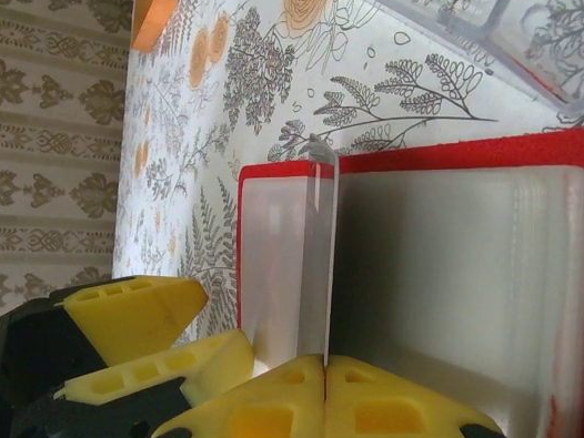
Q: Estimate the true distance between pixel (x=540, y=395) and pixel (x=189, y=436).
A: 5.8 cm
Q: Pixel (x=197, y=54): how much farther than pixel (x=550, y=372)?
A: 22.7 cm
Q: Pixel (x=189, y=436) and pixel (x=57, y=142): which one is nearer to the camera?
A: pixel (x=189, y=436)
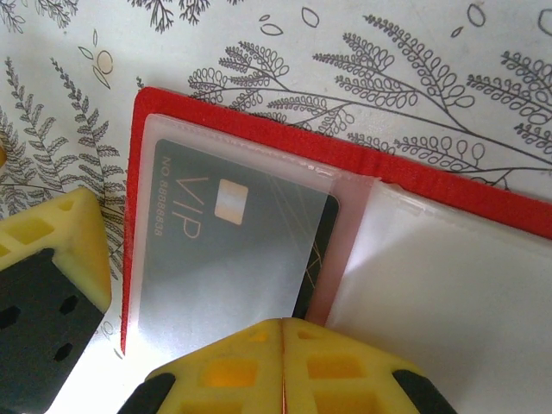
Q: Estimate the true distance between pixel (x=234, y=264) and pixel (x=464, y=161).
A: 6.4 cm
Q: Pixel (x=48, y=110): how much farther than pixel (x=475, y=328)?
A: 5.6 cm
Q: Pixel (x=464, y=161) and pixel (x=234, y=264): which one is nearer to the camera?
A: pixel (x=464, y=161)
